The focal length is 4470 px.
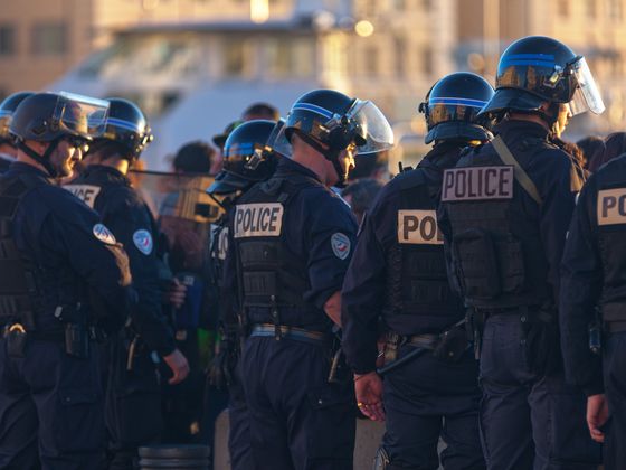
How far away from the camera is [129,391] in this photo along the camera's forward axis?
23185mm

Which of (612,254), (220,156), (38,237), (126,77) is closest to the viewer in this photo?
(612,254)

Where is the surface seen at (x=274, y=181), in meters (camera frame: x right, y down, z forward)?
(-0.16, -0.23, 18.97)

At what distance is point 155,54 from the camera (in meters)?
77.2

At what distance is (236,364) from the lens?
2017 cm

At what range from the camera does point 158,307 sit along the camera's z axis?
2225 centimetres

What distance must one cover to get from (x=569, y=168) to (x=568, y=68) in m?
0.75

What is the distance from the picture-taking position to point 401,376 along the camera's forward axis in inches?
716

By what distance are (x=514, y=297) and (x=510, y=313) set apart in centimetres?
8

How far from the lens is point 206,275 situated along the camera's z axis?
79.3 feet

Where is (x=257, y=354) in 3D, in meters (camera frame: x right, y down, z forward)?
(-0.23, 0.50, 18.95)

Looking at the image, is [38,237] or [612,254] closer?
[612,254]

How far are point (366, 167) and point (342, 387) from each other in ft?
19.5

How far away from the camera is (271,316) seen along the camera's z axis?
18843 millimetres

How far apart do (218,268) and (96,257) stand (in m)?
1.24

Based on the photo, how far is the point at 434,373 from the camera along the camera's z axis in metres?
18.0

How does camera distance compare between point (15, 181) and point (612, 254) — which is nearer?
point (612, 254)

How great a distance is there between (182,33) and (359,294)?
58.2m

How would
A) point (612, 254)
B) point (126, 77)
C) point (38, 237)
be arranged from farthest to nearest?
point (126, 77) → point (38, 237) → point (612, 254)

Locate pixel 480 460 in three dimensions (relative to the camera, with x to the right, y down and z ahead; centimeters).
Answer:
(67, 90, 1791)

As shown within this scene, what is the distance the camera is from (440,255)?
709 inches

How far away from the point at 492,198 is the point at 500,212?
0.28ft

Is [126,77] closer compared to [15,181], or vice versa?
[15,181]
